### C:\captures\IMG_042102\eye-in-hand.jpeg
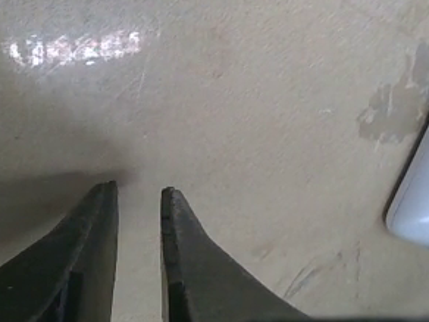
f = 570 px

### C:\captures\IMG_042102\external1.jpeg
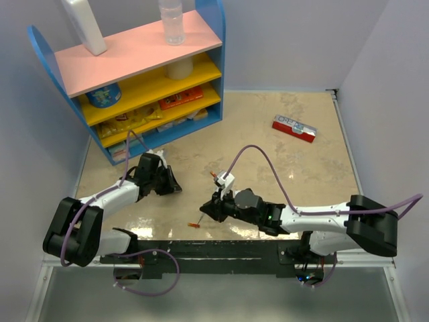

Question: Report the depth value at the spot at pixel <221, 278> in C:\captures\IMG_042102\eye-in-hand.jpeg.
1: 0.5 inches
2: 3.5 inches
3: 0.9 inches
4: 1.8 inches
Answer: 2

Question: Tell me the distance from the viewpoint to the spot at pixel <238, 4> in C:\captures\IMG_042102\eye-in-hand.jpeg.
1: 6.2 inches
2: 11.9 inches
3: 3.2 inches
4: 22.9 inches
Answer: 1

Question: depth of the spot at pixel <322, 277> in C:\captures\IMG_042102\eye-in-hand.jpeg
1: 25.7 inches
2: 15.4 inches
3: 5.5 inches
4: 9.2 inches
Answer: 4

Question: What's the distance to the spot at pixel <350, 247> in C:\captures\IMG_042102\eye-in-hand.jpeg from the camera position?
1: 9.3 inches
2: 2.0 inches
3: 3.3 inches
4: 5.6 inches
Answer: 1

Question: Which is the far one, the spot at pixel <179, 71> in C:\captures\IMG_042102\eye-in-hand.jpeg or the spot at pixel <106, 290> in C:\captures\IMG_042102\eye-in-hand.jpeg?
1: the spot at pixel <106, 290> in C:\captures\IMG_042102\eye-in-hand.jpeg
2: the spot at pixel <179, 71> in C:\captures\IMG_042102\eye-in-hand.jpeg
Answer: 2

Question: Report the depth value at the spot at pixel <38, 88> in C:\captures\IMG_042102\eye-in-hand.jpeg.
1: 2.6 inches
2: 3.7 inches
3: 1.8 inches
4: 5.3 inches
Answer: 4

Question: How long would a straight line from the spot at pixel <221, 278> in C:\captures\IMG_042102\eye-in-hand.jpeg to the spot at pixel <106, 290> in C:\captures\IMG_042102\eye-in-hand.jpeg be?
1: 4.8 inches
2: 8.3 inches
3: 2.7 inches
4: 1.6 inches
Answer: 4

